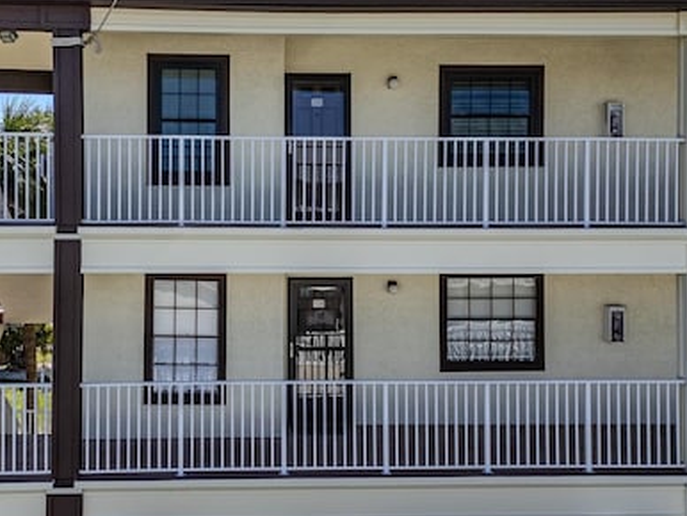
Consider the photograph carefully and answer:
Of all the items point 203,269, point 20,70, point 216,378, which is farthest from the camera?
point 20,70

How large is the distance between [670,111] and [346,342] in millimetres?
5765

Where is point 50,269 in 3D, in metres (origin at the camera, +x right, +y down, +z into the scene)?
(-3.32, 0.14, 7.02)

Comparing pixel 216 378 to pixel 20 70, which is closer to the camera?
pixel 216 378

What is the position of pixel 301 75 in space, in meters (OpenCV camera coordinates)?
(-0.60, -2.60, 9.11)

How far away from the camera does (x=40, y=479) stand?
6.97 metres

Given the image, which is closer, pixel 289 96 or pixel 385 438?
pixel 385 438

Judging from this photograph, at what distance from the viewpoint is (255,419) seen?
29.6 ft

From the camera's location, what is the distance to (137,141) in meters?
8.60

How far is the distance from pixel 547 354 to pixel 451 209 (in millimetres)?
2508

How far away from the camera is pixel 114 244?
23.5ft

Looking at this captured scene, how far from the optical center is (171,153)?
8.55 m

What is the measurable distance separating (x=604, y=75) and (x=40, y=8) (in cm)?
776

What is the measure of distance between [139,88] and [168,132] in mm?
729

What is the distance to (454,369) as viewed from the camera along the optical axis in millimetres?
9660

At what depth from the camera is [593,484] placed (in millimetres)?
8087

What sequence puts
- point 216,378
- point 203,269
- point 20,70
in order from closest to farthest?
point 203,269, point 216,378, point 20,70

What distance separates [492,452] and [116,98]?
6.82 metres

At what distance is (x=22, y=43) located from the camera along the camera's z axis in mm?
9018

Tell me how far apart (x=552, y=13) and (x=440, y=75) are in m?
2.00

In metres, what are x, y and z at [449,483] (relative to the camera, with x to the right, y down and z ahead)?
(1.16, 2.54, 7.78)

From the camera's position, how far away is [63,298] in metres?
6.93
